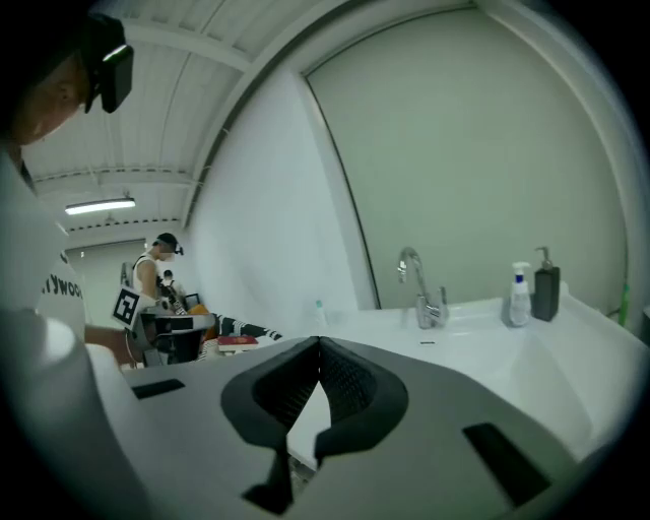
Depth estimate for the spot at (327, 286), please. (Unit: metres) 0.686 metres.
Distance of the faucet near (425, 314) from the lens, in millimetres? 388 millimetres or so.
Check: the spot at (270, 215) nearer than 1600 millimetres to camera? Yes.
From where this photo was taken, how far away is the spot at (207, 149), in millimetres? The depth is 1275 millimetres.
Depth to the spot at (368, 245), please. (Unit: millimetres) About 729 millimetres.
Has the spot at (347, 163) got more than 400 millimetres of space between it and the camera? Yes.
